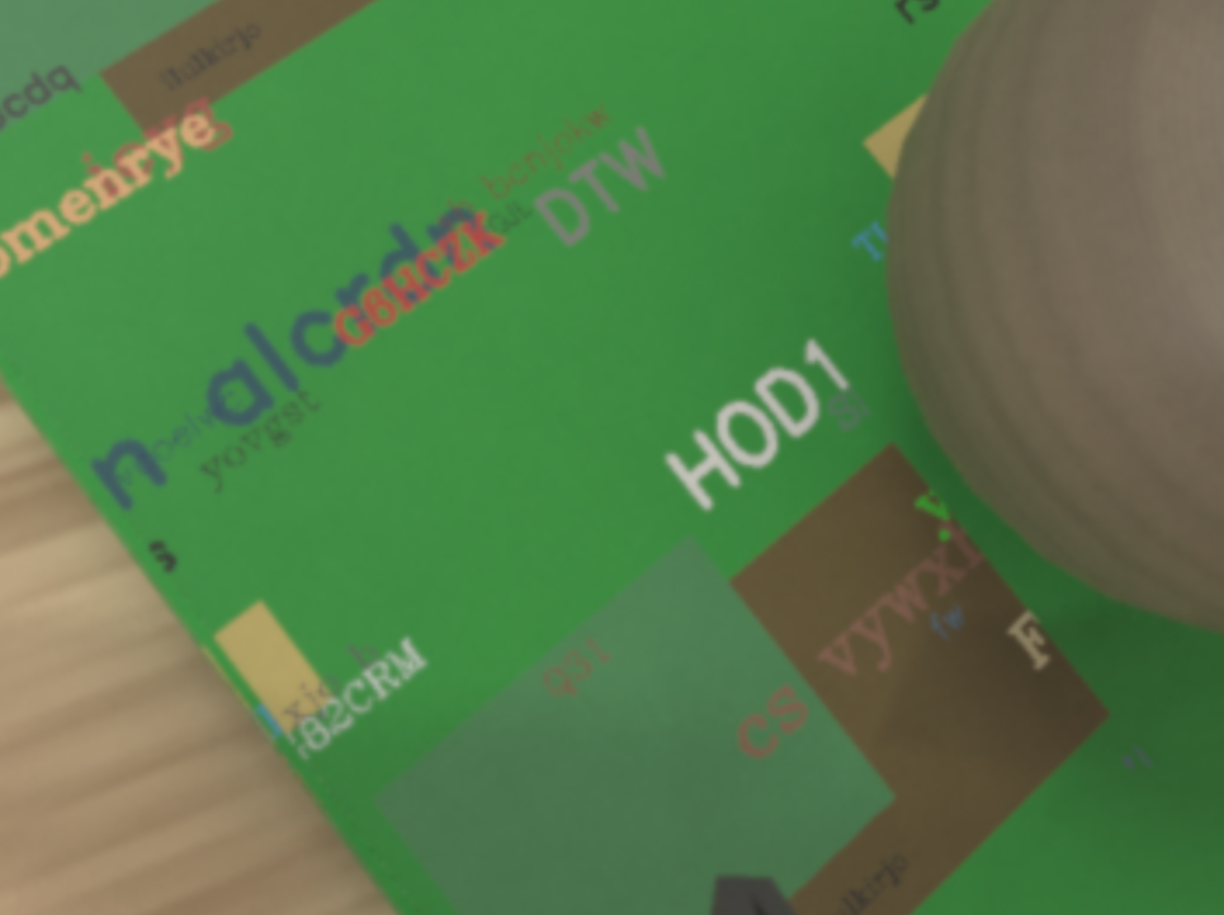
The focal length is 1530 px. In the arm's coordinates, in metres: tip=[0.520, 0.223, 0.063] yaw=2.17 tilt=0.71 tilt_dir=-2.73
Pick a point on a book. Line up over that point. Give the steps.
Book: pixel (525, 265)
Spot straight below the gripper: (98, 873)
Gap right in the image ≈ 0.032 m
Gap up in the image ≈ 0.051 m
Image right, in the arm's axes = (cos(yaw), sin(yaw)) = (cos(2.17), sin(2.17)) = (-0.564, 0.826)
Image up, in the arm's axes = (-sin(yaw), cos(yaw)) = (-0.826, -0.564)
Move = gap right × image right + gap up × image up = 0.032 × (-0.564, 0.826) + 0.051 × (-0.826, -0.564) = (-0.060, -0.002) m
New position = tip + move = (0.520, 0.223) + (-0.060, -0.002) = (0.460, 0.221) m
Distance to move = √((-0.060)² + (-0.002)²) = 0.060 m
Already lined up (within 0.02 m)? 0.060 ≥ 0.02, so no
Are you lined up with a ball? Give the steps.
Ball: pixel (1159, 251)
Spot straight below the gripper: (98, 873)
Gap right in the image ≈ 0.061 m
Gap up in the image ≈ 0.040 m
Image right, in the arm's axes = (cos(yaw), sin(yaw)) = (cos(2.17), sin(2.17)) = (-0.564, 0.826)
Image up, in the arm's axes = (-sin(yaw), cos(yaw)) = (-0.826, -0.564)
Move = gap right × image right + gap up × image up = 0.061 × (-0.564, 0.826) + 0.040 × (-0.826, -0.564) = (-0.067, 0.028) m
New position = tip + move = (0.520, 0.223) + (-0.067, 0.028) = (0.453, 0.251) m
Distance to move = √((-0.067)² + 0.028²) = 0.073 m
Lined up (within 0.02 m)? 0.073 ≥ 0.02, so no
